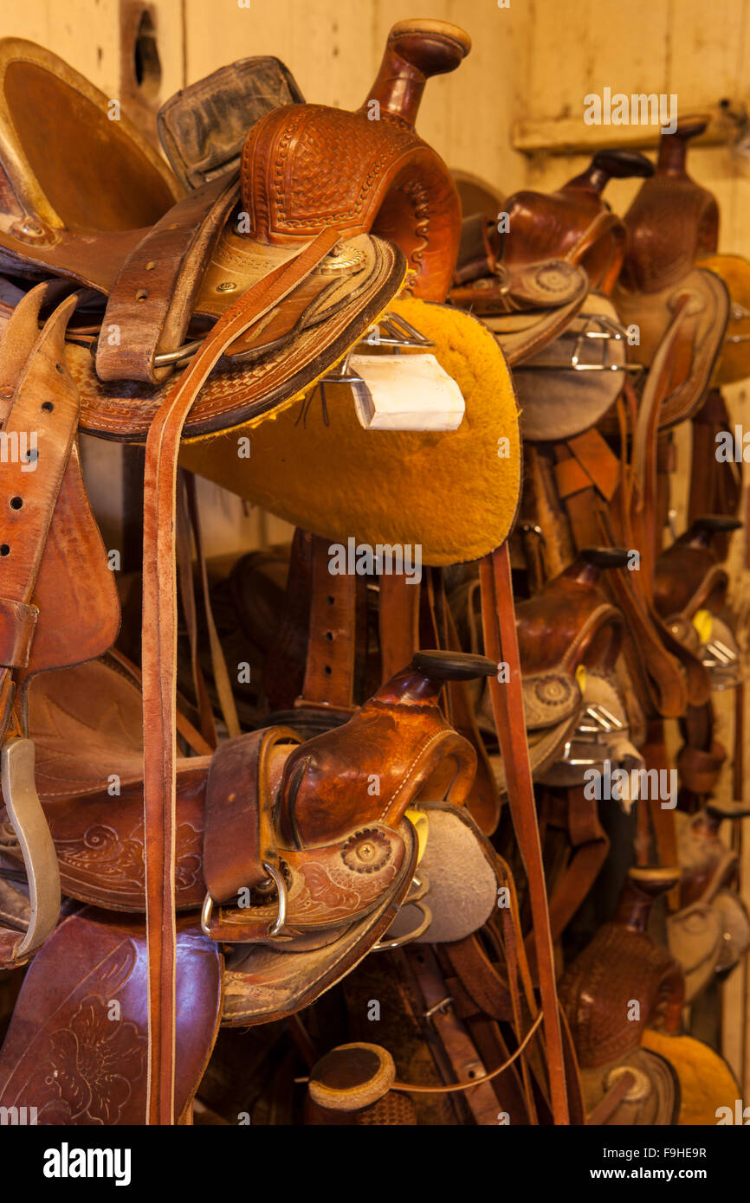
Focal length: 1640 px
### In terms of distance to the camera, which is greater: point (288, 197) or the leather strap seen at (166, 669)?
point (288, 197)

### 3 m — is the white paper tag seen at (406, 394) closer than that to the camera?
yes

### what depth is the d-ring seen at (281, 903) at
1.40 m

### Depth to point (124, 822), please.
1.51 m

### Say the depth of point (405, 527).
1.78 m

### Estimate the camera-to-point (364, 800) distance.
1.49 m

